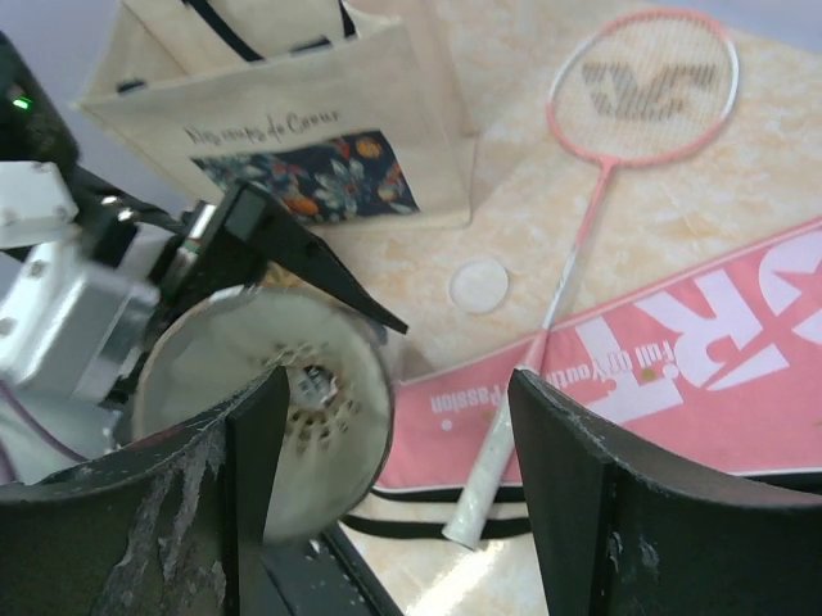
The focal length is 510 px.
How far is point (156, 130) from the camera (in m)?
0.504
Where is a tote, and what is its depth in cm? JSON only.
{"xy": [349, 125], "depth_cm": 47.1}
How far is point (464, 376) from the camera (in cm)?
49.4
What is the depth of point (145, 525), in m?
0.066
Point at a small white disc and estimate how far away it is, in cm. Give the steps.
Position in the image: (478, 288)
Edges: (448, 286), (507, 286)
Apparent size = 507 - 448 = 59 px
Real size ≈ 6.4 cm
Distance = focal length · real size / apparent size = 510 · 6.4 / 59 = 55.3 cm
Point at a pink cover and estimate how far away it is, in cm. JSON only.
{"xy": [703, 359], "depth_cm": 43.2}
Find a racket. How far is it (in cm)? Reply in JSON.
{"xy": [644, 93], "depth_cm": 57.7}
